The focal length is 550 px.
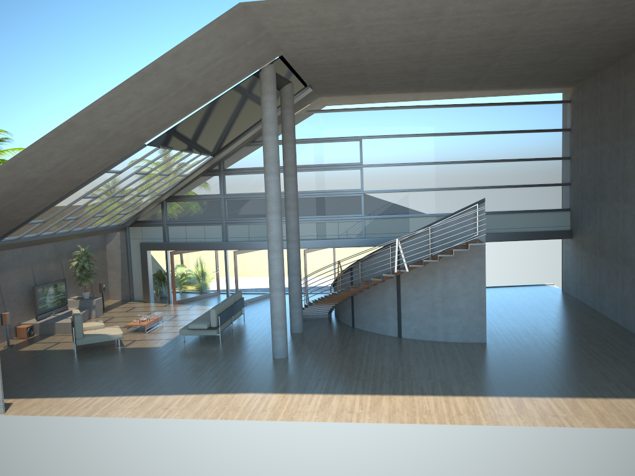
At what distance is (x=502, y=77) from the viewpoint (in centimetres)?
1642

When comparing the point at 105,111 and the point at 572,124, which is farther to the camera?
the point at 572,124

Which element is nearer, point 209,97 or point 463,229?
point 209,97

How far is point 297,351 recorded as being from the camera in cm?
1376

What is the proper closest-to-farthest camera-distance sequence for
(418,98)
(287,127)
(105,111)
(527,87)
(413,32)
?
(105,111) → (413,32) → (287,127) → (527,87) → (418,98)

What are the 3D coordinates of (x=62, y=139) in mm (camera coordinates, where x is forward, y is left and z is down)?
(10307, 4771, -1854)

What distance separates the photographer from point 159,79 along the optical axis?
10.2m

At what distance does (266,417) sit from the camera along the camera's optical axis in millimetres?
9795

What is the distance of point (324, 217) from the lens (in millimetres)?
19141

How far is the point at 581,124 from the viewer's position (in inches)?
699

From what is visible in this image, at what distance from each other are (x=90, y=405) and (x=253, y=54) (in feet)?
25.6

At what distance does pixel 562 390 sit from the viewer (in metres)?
10.5

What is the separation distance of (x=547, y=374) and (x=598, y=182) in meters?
7.65

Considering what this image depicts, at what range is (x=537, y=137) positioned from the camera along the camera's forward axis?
62.2 ft

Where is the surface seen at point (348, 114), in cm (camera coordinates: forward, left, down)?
(1880, -105, -423)

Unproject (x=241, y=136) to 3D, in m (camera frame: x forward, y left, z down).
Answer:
(17.54, 2.42, -3.23)

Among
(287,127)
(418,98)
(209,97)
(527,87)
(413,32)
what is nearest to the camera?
(413,32)

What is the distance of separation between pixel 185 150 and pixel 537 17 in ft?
31.3

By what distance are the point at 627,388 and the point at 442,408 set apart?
12.2ft

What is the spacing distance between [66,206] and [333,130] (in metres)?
8.89

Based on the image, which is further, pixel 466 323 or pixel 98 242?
pixel 98 242

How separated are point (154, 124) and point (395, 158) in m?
9.13

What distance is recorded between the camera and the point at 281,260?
13.1m
